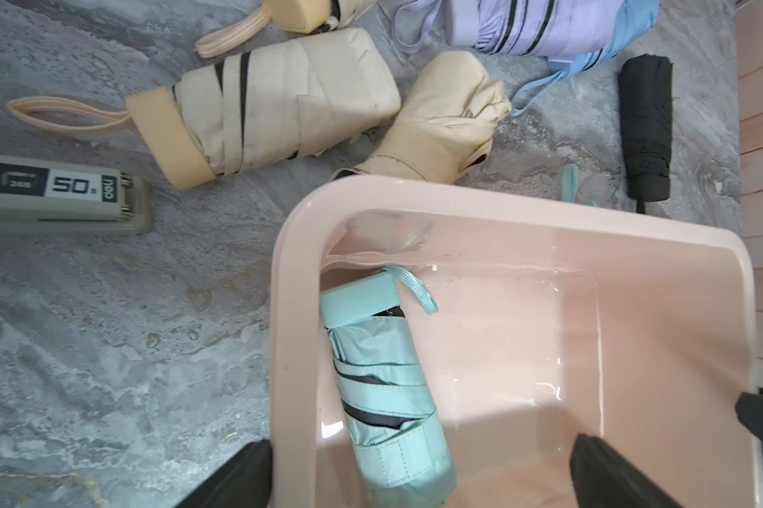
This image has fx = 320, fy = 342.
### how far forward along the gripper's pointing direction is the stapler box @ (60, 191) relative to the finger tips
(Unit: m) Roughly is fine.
0.09 metres

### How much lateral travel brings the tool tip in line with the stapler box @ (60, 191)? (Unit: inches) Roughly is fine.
Left 7 inches

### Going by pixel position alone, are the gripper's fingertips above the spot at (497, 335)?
No

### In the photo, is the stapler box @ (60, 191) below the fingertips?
No

